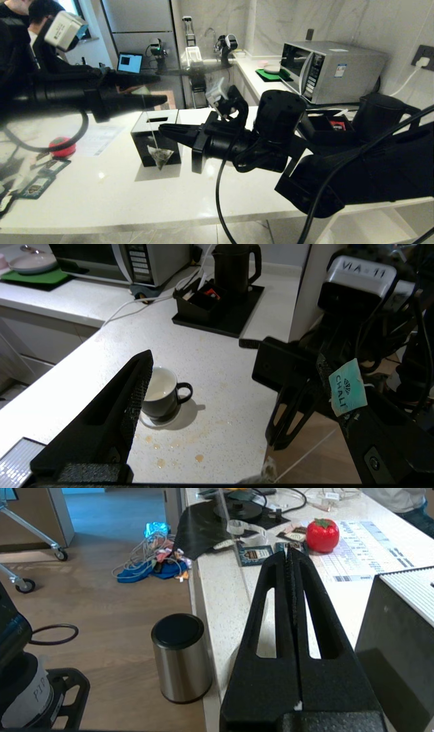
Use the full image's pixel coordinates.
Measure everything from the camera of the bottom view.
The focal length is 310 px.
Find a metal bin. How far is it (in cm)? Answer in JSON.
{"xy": [181, 658], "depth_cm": 118.5}
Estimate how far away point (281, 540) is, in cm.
79.1
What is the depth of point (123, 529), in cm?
268.0
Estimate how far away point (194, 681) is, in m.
1.271
